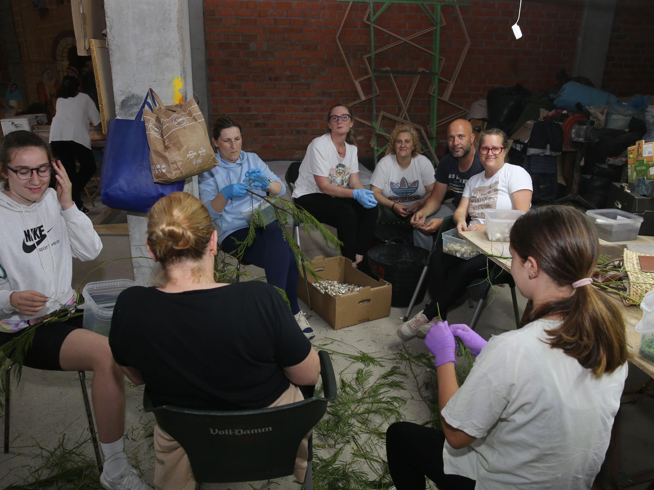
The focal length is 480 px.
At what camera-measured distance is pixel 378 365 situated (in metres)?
2.67

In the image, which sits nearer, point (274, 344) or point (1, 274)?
point (274, 344)

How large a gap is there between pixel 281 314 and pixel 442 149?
6030 mm

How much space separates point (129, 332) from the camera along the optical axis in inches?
47.4

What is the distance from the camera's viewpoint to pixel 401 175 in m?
3.71

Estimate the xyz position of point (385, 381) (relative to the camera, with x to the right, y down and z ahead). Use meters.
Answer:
(0.31, 0.73, 2.54)

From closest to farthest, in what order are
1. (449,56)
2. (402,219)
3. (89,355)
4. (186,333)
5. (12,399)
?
(186,333) → (89,355) → (12,399) → (402,219) → (449,56)

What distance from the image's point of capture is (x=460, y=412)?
115 cm

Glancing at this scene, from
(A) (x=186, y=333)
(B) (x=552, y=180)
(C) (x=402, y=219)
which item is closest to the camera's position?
(A) (x=186, y=333)

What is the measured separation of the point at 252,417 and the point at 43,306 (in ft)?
3.52

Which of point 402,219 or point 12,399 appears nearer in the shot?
point 12,399

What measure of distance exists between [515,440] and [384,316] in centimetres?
205

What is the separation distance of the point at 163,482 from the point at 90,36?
235 centimetres

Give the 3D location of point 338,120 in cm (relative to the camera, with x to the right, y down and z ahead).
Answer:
(8, -93, 356)

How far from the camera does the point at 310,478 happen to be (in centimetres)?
152

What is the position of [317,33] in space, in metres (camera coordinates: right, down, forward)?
(-0.12, -2.72, 6.10)

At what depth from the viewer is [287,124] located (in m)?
6.41

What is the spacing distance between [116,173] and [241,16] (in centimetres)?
446

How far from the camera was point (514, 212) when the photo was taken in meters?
2.50

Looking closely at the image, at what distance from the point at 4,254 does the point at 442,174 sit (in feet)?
9.01

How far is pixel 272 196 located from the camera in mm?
2748

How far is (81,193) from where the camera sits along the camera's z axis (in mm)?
6390
